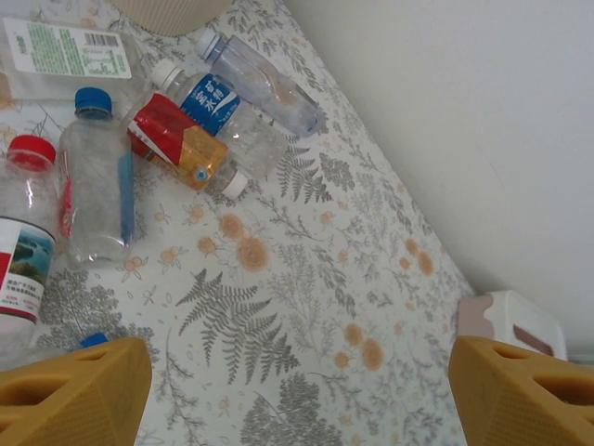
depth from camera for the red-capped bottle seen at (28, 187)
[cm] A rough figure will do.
~30 centimetres

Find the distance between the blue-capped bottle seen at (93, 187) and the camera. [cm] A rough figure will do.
~30 centimetres

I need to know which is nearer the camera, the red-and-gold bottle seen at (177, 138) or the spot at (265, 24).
the red-and-gold bottle seen at (177, 138)

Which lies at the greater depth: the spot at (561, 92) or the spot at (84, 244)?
the spot at (561, 92)

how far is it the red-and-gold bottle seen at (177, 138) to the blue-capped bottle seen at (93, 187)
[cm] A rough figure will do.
~9 centimetres

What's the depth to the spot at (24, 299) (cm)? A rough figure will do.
~24 centimetres

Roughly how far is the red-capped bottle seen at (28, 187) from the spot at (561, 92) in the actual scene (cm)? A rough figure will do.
~63 centimetres

